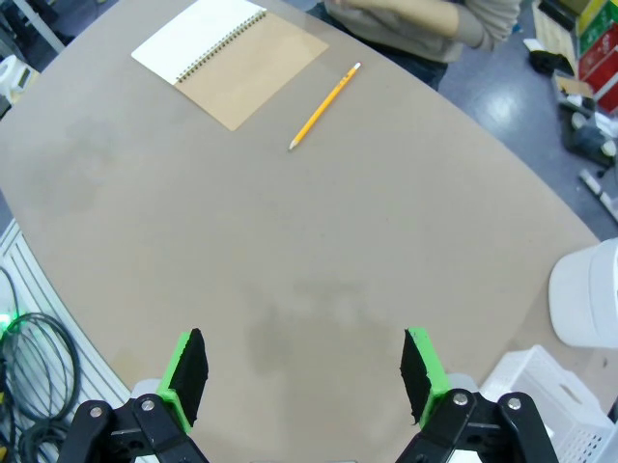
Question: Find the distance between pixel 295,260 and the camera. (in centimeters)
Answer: 42.1 cm.

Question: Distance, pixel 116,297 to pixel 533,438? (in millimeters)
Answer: 472 mm.

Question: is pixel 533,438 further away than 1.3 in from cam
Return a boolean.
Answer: True

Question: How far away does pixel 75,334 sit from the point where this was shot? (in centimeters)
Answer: 54.8 cm.

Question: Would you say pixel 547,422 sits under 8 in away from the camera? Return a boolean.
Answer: False

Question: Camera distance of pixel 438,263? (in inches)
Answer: 16.3 in.

